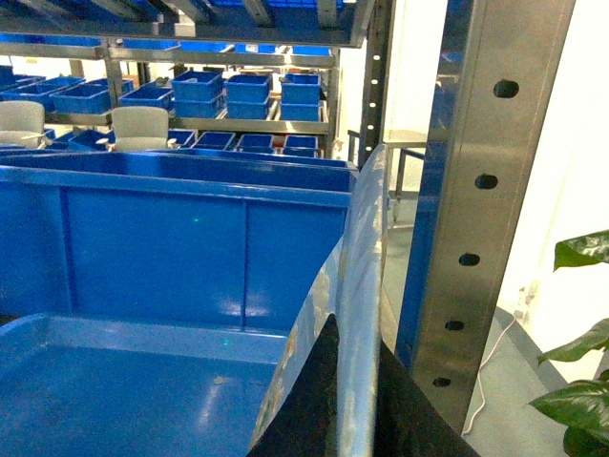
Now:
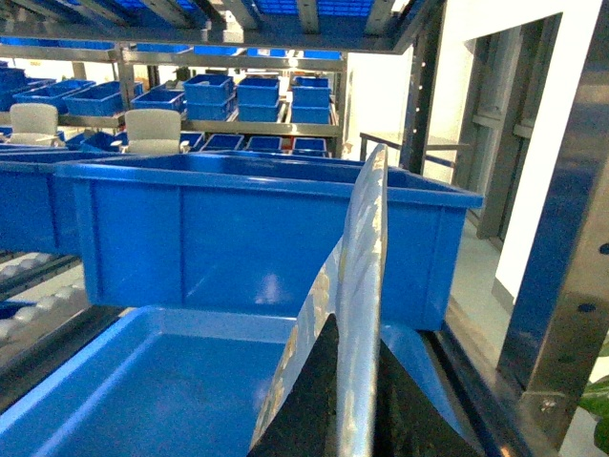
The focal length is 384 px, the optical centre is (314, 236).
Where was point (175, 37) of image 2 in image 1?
[124, 31]
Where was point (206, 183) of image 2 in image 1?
[85, 183]
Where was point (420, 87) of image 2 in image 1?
[374, 81]
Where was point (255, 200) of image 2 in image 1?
[141, 202]
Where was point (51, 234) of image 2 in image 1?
out of view
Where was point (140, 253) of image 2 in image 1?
[26, 258]
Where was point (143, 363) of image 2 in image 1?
[11, 378]
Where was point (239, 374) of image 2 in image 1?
[112, 390]
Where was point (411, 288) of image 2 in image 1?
hidden
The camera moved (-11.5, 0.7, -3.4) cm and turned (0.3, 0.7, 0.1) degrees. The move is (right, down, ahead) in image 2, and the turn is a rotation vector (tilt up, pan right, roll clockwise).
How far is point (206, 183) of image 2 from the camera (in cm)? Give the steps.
Same point in image 1: (85, 183)
Lens distortion: small
Corrected for the turn = (85, 183) rotated by (-0.3, -0.7, -0.1) degrees = (79, 185)
Parallax in x = 79 - 206 = -127 px
Pixels from centre = 79 - 314 = -235 px
Depth = (focal length * move right - pixels from centre * move ahead) / parallax = (384 * (-11.5) - (-235) * (-3.4)) / (-127) = (-4416 - 799) / (-127) = -5215 / (-127) = 41.1 cm
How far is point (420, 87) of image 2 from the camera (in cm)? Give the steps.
Same point in image 1: (374, 81)
Lens distortion: small
Corrected for the turn = (374, 81) rotated by (-0.3, -0.7, -0.1) degrees = (369, 84)
Parallax in x = 369 - 420 = -51 px
Pixels from centre = 369 - 314 = 55 px
Depth = (focal length * move right - pixels from centre * move ahead) / parallax = (384 * (-11.5) - 55 * (-3.4)) / (-51) = (-4416 - (-187)) / (-51) = -4229 / (-51) = 82.9 cm
